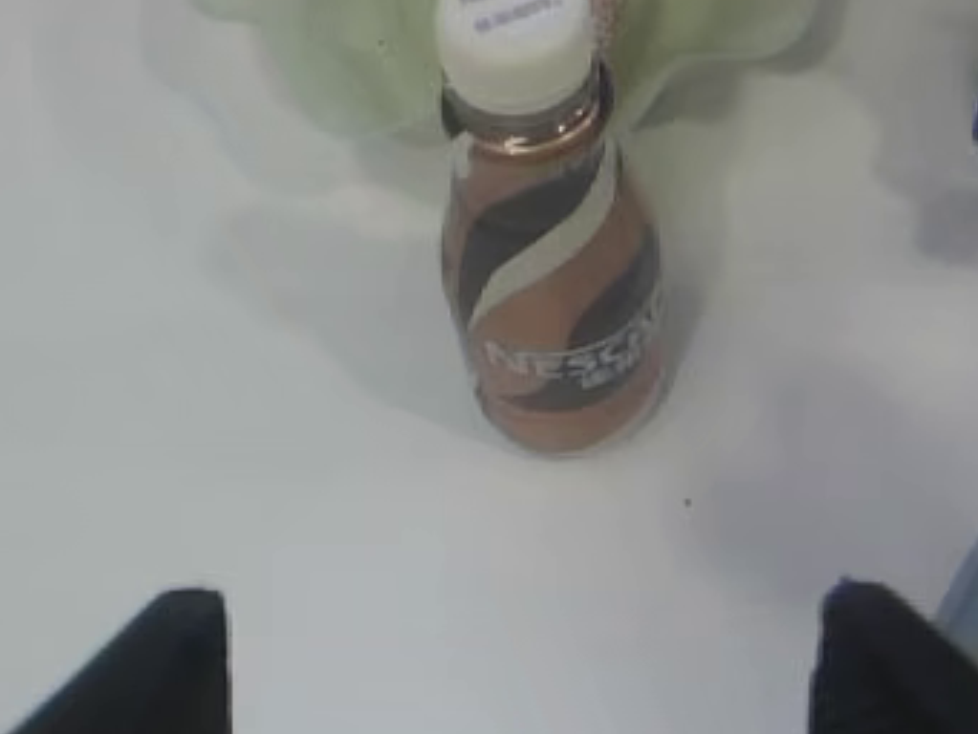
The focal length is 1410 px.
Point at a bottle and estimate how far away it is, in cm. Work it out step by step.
Location: (552, 262)
Edge pixels: (452, 203), (641, 197)
Apparent size = √((641 - 452)² + (203 - 197)²) = 189 px
Actual size ≈ 4.6 cm
Depth = focal length · actual size / apparent size = 1410 · 4.6 / 189 = 34.3 cm
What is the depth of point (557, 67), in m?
0.28
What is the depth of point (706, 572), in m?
0.38
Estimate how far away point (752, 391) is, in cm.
41.0
